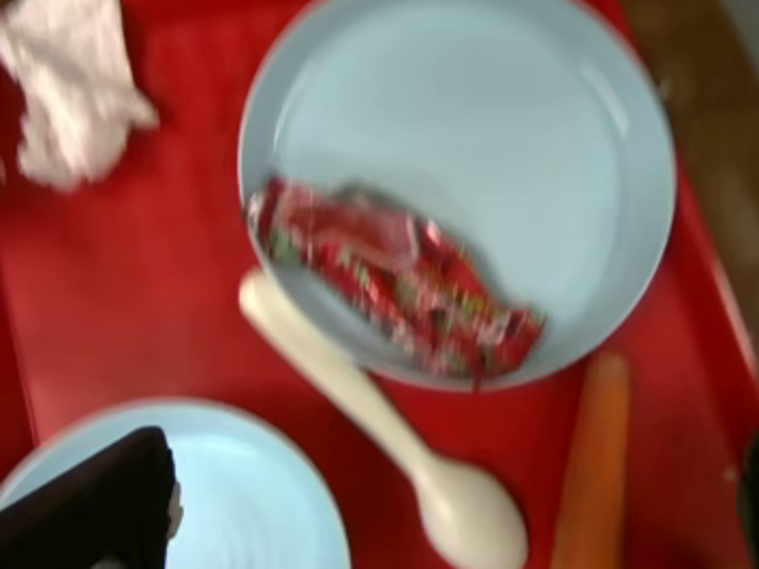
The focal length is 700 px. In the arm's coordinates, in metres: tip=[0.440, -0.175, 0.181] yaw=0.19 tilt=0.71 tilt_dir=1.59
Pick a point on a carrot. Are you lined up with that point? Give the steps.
Carrot: pixel (586, 484)
Spot straight below the gripper: (392, 412)
Error right in the picture: about 0.076 m
Error up in the picture: about -0.027 m
Picture right, in the arm's axes = (cos(yaw), sin(yaw)) = (cos(0.19), sin(0.19)) = (0.982, 0.189)
Picture up, in the arm's axes = (-sin(yaw), cos(yaw)) = (-0.189, 0.982)
Move = error right * picture right + error up * picture up = 0.076 * (0.982, 0.189) + (-0.027) * (-0.189, 0.982) = (0.080, -0.012) m
Target = tip + move = (0.440, -0.175) + (0.080, -0.012) = (0.520, -0.187) m
Length of the move = sqrt(0.080^2 + (-0.012)^2) = 0.081 m
Lined up (within 0.02 m)? 0.081 >= 0.02, so no
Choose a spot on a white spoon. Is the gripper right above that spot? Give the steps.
White spoon: pixel (398, 441)
Spot straight below the gripper: (392, 412)
Error right in the picture: about 0.003 m
Error up in the picture: about -0.011 m
Picture right, in the arm's axes = (cos(yaw), sin(yaw)) = (cos(0.19), sin(0.19)) = (0.982, 0.189)
Picture up, in the arm's axes = (-sin(yaw), cos(yaw)) = (-0.189, 0.982)
Move = error right * picture right + error up * picture up = 0.003 * (0.982, 0.189) + (-0.011) * (-0.189, 0.982) = (0.005, -0.010) m
Target = tip + move = (0.440, -0.175) + (0.005, -0.010) = (0.445, -0.185) m
Length of the move = sqrt(0.005^2 + (-0.010)^2) = 0.011 m
Lined up (within 0.02 m)? 0.011 < 0.02, so yes
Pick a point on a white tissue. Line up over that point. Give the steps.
White tissue: pixel (73, 56)
Spot straight below the gripper: (392, 412)
Error right in the picture: about -0.132 m
Error up in the picture: about 0.136 m
Picture right, in the arm's axes = (cos(yaw), sin(yaw)) = (cos(0.19), sin(0.19)) = (0.982, 0.189)
Picture up, in the arm's axes = (-sin(yaw), cos(yaw)) = (-0.189, 0.982)
Move = error right * picture right + error up * picture up = -0.132 * (0.982, 0.189) + 0.136 * (-0.189, 0.982) = (-0.155, 0.109) m
Target = tip + move = (0.440, -0.175) + (-0.155, 0.109) = (0.285, -0.066) m
Length of the move = sqrt((-0.155)^2 + 0.109^2) = 0.189 m
Already lined up (within 0.02 m)? 0.189 >= 0.02, so no
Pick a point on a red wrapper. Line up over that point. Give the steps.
Red wrapper: pixel (394, 277)
Spot straight below the gripper: (392, 412)
Error right in the picture: about -0.001 m
Error up in the picture: about 0.054 m
Picture right, in the arm's axes = (cos(yaw), sin(yaw)) = (cos(0.19), sin(0.19)) = (0.982, 0.189)
Picture up, in the arm's axes = (-sin(yaw), cos(yaw)) = (-0.189, 0.982)
Move = error right * picture right + error up * picture up = -0.001 * (0.982, 0.189) + 0.054 * (-0.189, 0.982) = (-0.011, 0.053) m
Target = tip + move = (0.440, -0.175) + (-0.011, 0.053) = (0.429, -0.122) m
Length of the move = sqrt((-0.011)^2 + 0.053^2) = 0.054 m
Already lined up (within 0.02 m)? 0.054 >= 0.02, so no
